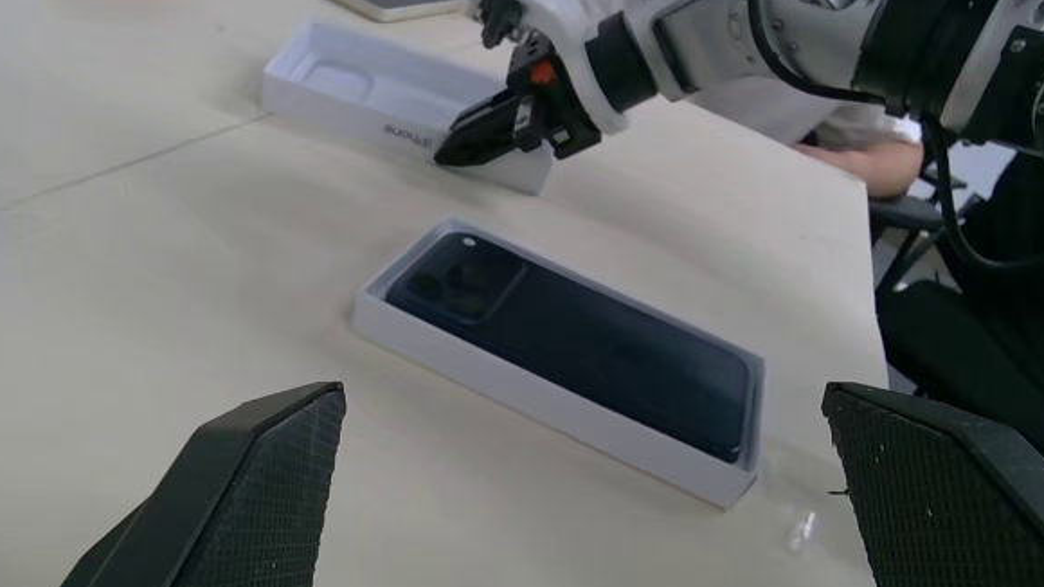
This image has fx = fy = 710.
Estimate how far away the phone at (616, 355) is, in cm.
29.8
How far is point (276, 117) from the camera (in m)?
0.39
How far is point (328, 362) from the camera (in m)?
0.26
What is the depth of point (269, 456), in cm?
7.6
